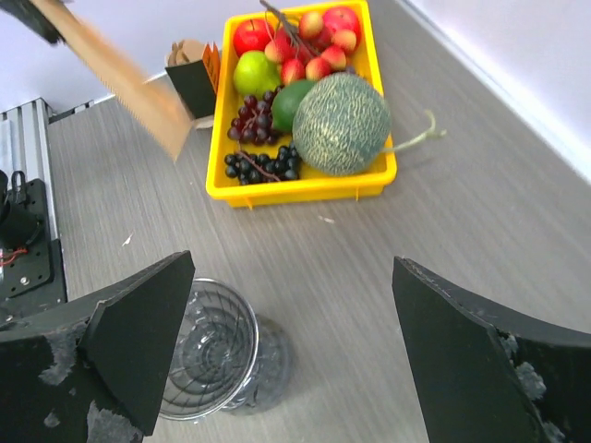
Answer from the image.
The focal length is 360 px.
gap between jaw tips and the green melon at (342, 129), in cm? about 27.5cm
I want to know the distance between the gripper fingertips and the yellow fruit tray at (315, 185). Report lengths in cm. about 31.2cm
